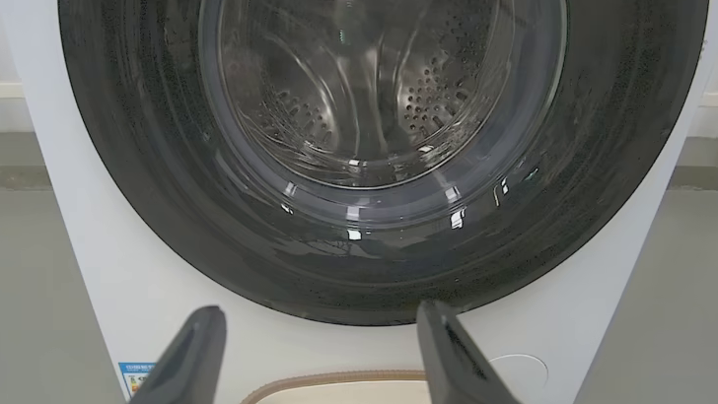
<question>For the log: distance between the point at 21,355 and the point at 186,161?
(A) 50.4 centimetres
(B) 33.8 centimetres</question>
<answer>A</answer>
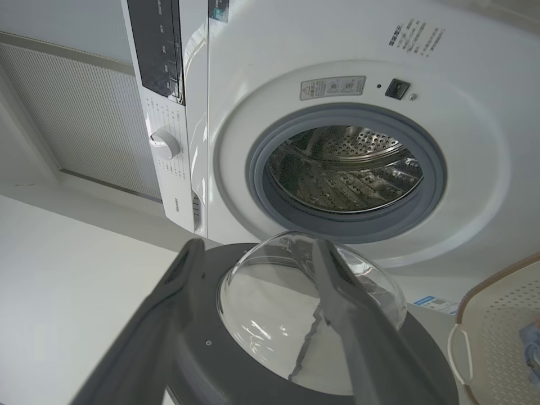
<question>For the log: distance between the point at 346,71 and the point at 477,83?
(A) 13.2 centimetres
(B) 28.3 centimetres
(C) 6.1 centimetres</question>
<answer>A</answer>
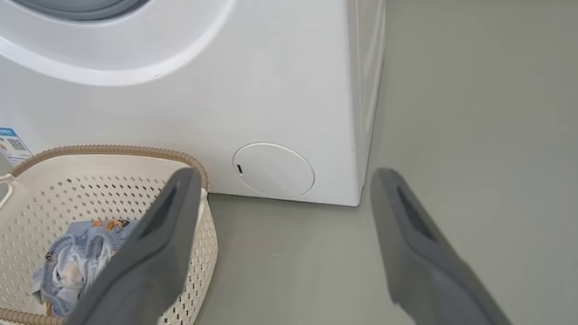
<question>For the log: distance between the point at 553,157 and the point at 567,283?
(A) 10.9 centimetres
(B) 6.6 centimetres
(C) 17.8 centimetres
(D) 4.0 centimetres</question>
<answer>C</answer>
